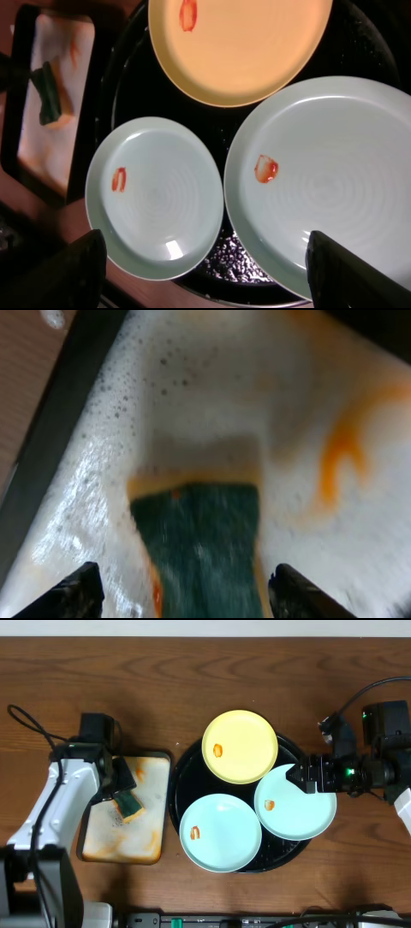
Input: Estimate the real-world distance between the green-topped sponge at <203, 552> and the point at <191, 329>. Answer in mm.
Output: 92
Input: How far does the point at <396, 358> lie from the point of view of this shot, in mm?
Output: 126
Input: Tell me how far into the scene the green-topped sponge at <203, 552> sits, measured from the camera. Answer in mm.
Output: 135
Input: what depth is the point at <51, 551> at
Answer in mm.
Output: 140
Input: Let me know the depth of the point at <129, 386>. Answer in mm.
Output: 123
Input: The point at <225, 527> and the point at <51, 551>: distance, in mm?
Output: 82
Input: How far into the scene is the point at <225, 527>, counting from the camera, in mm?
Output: 136
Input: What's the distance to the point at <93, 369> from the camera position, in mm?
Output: 125
